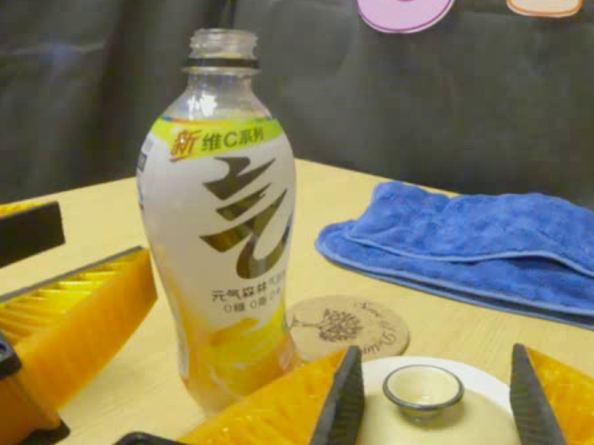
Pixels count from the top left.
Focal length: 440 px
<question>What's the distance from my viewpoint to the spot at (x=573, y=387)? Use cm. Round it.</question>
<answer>Roughly 10 cm.</answer>
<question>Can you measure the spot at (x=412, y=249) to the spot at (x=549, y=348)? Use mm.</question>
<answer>Close to 170 mm.</answer>
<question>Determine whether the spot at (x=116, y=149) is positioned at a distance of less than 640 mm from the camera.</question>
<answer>No</answer>
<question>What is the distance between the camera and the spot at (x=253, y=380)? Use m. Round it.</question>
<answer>Estimated at 0.19 m.</answer>
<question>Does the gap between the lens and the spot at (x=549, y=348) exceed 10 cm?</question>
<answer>Yes</answer>
